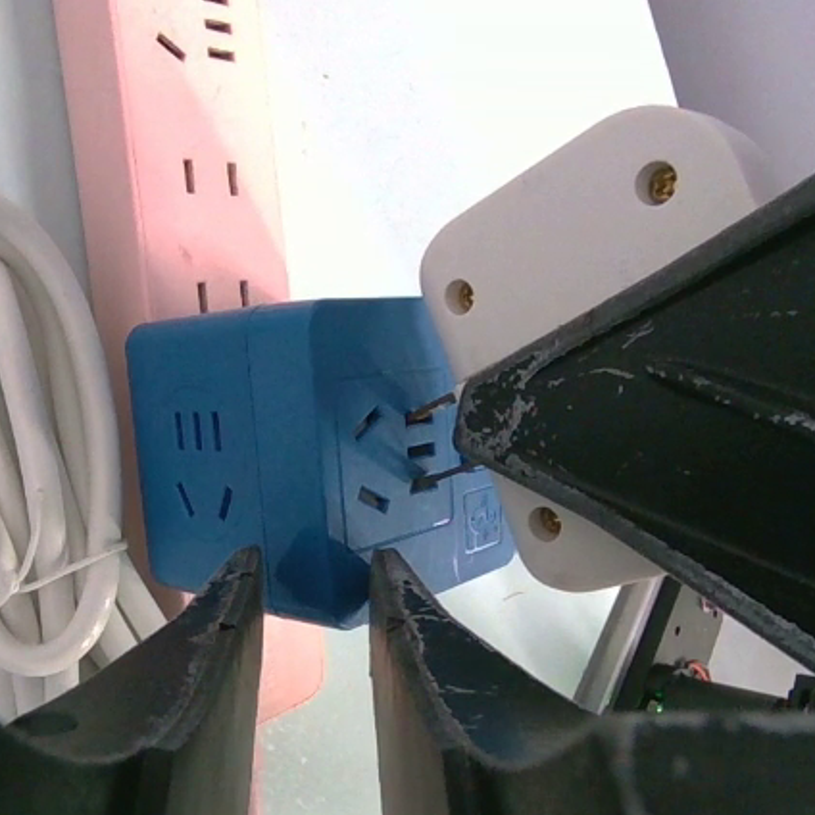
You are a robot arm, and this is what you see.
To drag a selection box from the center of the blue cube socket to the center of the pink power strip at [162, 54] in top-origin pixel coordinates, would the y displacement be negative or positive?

negative

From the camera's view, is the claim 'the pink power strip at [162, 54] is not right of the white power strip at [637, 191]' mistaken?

no

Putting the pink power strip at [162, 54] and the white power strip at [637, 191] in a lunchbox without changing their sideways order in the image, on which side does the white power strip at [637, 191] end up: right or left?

right

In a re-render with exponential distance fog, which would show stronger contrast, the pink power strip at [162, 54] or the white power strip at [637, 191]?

the white power strip

